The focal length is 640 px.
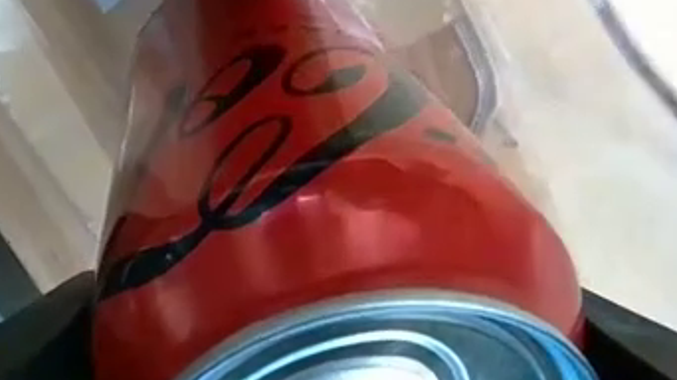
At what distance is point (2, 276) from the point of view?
0.229 metres

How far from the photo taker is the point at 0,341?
0.238 feet

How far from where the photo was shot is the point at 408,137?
0.078 metres

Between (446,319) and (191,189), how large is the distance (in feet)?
0.108

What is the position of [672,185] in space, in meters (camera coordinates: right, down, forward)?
(0.103, -0.002, 0.219)

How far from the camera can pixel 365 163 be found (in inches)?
2.85

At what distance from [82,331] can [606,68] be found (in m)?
0.173

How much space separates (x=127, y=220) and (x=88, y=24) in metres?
0.137

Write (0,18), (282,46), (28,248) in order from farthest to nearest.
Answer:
(28,248) > (0,18) > (282,46)

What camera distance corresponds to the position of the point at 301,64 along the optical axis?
9.2cm

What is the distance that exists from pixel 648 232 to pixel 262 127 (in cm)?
18.2

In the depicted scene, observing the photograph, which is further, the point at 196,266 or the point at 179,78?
the point at 179,78

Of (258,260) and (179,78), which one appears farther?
(179,78)

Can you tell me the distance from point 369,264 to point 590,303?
4.3 cm

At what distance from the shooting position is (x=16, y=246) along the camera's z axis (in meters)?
0.225

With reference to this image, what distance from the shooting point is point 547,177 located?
0.218 meters

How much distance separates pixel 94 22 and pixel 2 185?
7.0 cm

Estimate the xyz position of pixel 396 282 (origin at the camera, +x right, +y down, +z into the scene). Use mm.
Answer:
(6, 9, 67)

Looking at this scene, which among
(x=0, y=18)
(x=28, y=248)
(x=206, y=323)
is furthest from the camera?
(x=28, y=248)

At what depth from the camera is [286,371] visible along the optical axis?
69 millimetres

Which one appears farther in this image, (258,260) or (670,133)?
(670,133)

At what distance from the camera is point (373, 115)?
0.081 metres

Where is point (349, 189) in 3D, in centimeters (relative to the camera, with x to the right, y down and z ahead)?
(0.1, 0.0, 7.0)
